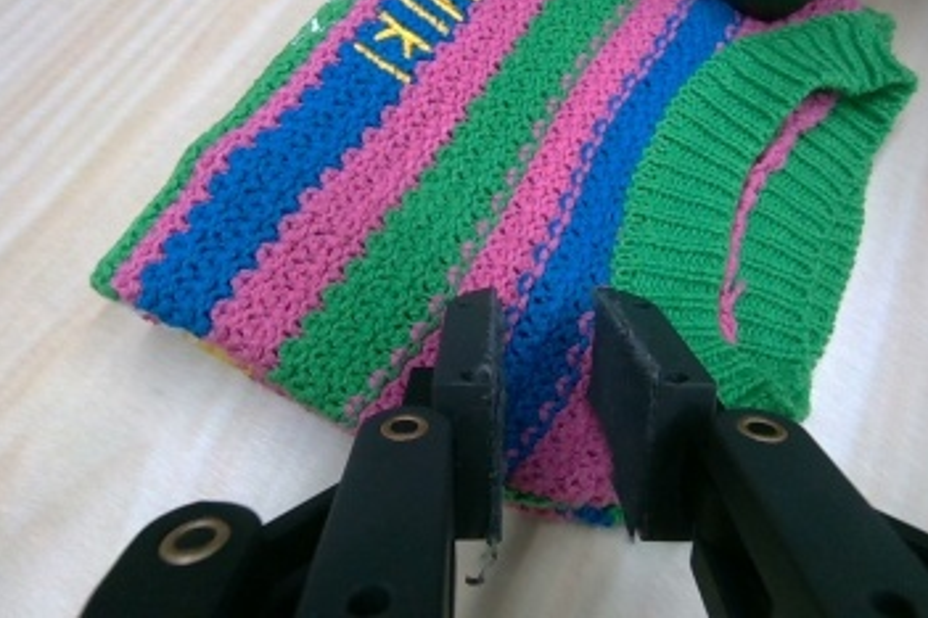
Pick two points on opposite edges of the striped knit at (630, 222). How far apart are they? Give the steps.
Real span ≈ 12.1 cm
Opposite edges: (276, 58), (833, 316)
Span in pixels = √((833 - 276)² + (316 - 58)²) = 614 px
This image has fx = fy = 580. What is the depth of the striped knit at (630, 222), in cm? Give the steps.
Depth = focal length · real span / span in pixels = 580 · 12.1 / 614 = 11.4 cm
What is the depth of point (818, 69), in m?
0.124
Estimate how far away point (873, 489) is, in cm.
11.6
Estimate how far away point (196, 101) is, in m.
0.144
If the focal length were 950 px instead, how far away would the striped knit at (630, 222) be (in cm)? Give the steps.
Depth = focal length · real span / span in pixels = 950 · 12.1 / 614 = 18.7 cm
